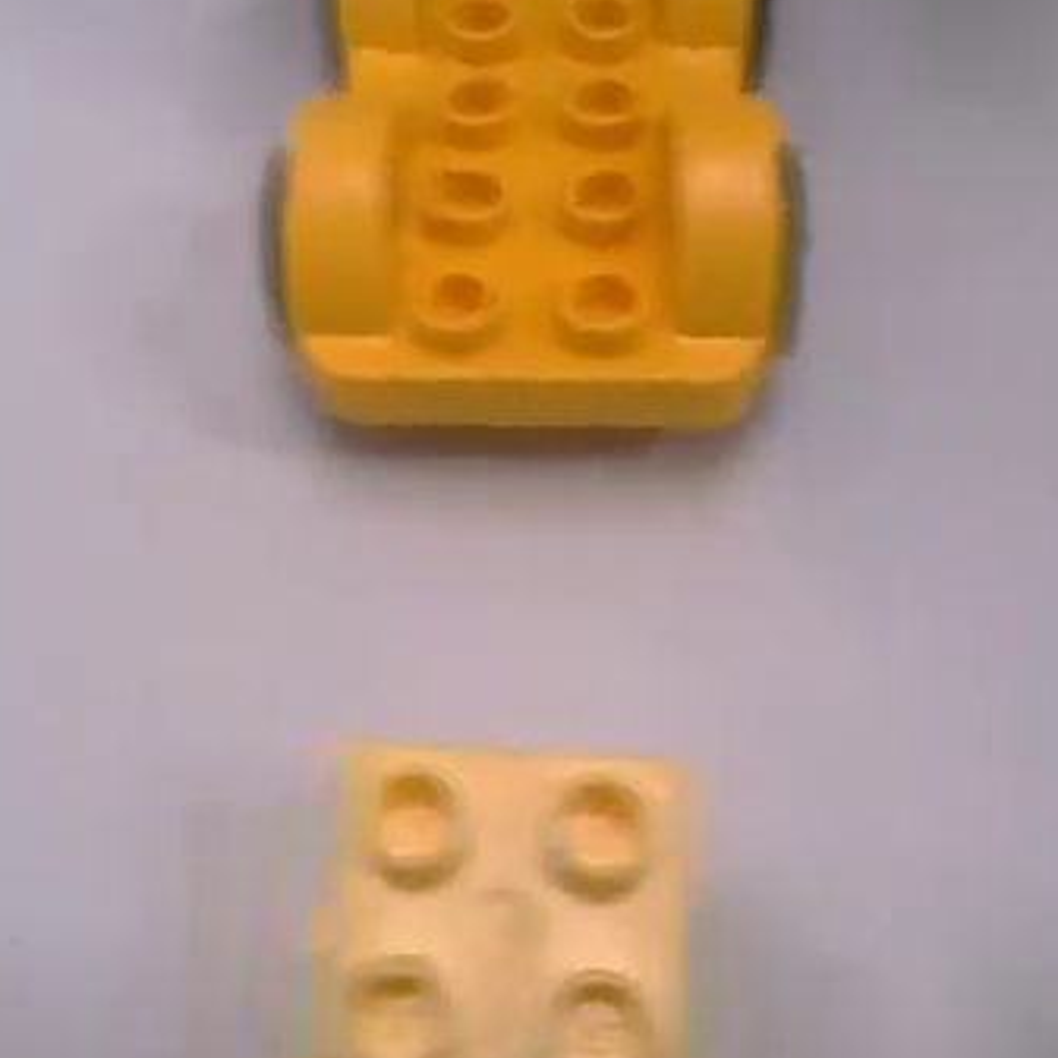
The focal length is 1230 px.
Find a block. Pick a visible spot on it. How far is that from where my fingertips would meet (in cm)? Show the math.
Where the fingertips would meet: at (521, 911), depth ≈ 9.5 cm
Block: at (499, 955), depth ≈ 10.1 cm
Forward = object depth - fingertip depth = 10.1 - 9.5 = 0.6 cm
Right of the fingertips ≈ -0.2 cm
Down from the fingertips ≈ 0.6 cm
Distance = sqrt(forward^2 + right^2 + down^2) = sqrt(0.6^2 + (-0.2)^2 + 0.6^2) = 0.9 cm
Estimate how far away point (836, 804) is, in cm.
12.8
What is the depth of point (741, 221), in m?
0.133
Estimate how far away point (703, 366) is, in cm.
13.4
